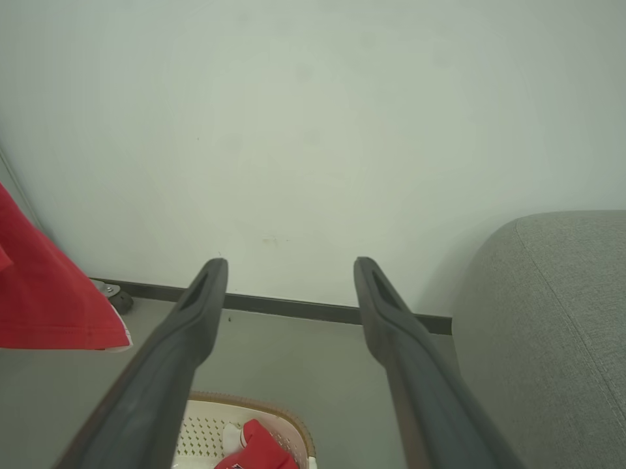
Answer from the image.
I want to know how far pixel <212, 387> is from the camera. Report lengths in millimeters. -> 598 mm.
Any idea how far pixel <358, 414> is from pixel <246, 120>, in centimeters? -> 53.8 cm.
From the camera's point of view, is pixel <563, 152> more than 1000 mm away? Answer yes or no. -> No.
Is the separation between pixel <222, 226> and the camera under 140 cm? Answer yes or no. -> Yes.
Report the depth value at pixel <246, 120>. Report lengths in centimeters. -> 54.9 cm.
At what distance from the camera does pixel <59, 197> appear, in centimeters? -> 74.8 cm.
